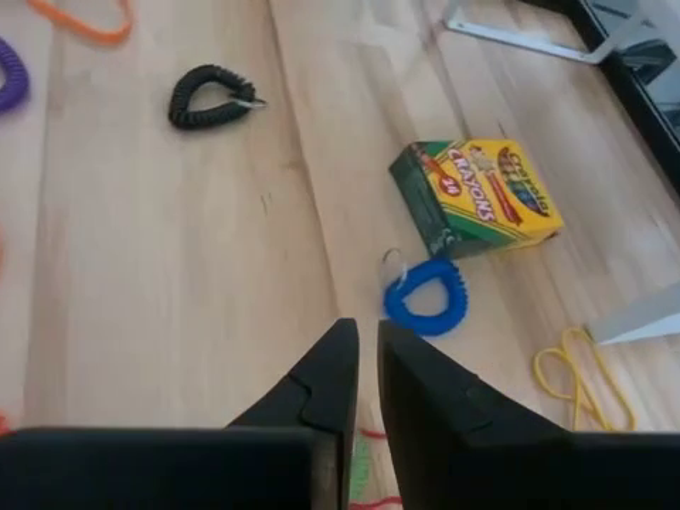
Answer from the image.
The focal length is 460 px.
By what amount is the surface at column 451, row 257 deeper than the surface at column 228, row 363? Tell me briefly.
It's 78mm deeper.
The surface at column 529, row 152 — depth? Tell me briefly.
Close to 380mm.
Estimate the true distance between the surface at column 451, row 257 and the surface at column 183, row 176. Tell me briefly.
Somewhere around 162mm.
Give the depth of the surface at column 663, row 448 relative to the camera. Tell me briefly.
34mm or so.
